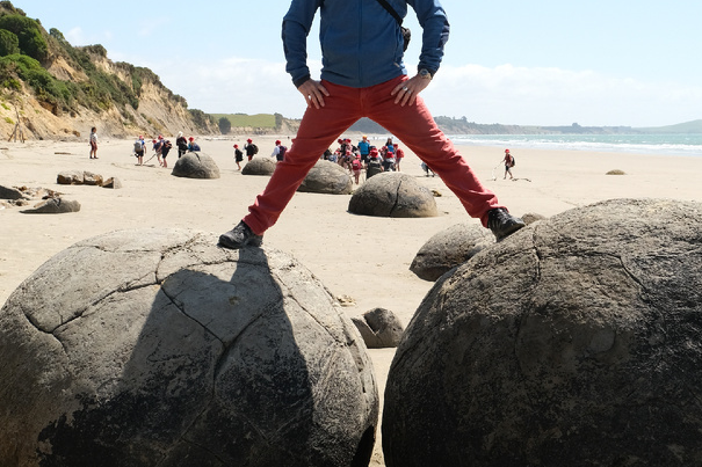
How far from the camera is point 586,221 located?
3883 mm

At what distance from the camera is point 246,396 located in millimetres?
4020

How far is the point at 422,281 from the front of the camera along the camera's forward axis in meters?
11.2

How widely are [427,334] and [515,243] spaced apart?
59 cm

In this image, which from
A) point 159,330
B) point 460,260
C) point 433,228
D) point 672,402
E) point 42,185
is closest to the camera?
point 672,402

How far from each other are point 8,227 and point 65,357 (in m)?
10.5

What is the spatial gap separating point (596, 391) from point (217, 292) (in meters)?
1.85

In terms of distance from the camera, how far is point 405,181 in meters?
18.2

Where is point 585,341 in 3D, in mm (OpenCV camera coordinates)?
(930, 427, 3449)

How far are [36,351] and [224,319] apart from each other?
0.90 meters

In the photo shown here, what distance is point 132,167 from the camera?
32.8 metres

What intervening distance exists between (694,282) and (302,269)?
208 centimetres

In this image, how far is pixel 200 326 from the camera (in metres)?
4.10

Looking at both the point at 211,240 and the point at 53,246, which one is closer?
the point at 211,240

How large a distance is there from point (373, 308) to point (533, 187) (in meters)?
22.7

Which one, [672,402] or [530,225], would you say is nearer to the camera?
[672,402]

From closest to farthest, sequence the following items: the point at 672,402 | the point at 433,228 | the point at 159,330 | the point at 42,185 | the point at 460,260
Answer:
1. the point at 672,402
2. the point at 159,330
3. the point at 460,260
4. the point at 433,228
5. the point at 42,185

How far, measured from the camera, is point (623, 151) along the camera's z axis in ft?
253

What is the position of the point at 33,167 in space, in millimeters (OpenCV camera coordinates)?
(-10203, -2126, 28422)

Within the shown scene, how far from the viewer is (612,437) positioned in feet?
11.0

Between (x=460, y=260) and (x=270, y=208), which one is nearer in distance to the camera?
(x=270, y=208)

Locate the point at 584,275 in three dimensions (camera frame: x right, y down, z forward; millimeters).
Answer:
(968, 173, 3611)

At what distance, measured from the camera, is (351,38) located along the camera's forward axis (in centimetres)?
442
